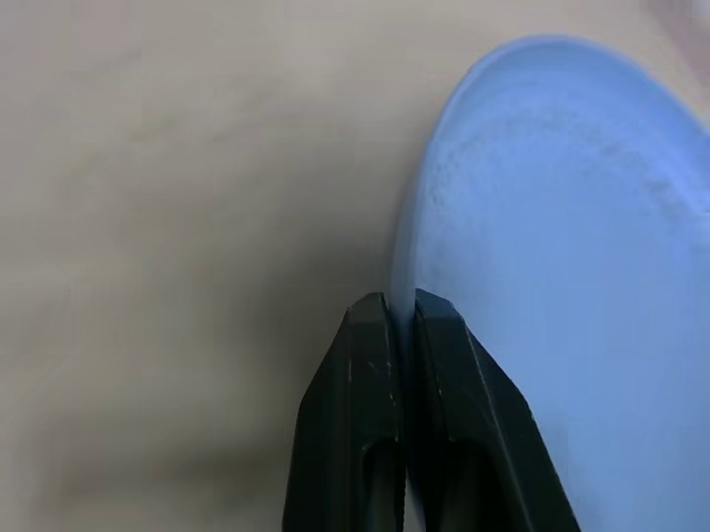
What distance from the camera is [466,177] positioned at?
128mm

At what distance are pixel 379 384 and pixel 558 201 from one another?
112mm

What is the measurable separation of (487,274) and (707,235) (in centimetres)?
13.2

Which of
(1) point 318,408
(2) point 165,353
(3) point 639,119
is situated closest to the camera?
(1) point 318,408

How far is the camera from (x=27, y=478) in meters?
0.08

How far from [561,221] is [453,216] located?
0.05 meters

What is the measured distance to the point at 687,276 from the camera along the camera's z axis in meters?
0.18

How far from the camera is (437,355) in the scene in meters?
0.07

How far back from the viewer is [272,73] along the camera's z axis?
144 mm

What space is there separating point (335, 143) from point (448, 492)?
0.11 m

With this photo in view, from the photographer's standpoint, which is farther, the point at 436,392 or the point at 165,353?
the point at 165,353

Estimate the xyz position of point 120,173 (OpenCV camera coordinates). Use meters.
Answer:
(-0.061, -0.025, 0.112)

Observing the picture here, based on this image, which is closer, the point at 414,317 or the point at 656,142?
the point at 414,317

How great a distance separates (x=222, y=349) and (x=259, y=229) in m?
0.04

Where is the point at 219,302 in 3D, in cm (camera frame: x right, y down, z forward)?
(-3.4, 0.8, 10.9)

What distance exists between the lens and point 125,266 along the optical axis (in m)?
0.10

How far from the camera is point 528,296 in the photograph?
0.13m

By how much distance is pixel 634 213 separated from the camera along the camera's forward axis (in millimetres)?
169

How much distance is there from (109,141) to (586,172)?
6.10 inches

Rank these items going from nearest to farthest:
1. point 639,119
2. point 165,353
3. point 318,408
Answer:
1. point 318,408
2. point 165,353
3. point 639,119

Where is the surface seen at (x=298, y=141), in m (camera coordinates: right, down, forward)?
(-0.018, -0.040, 0.138)

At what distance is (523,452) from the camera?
59 mm
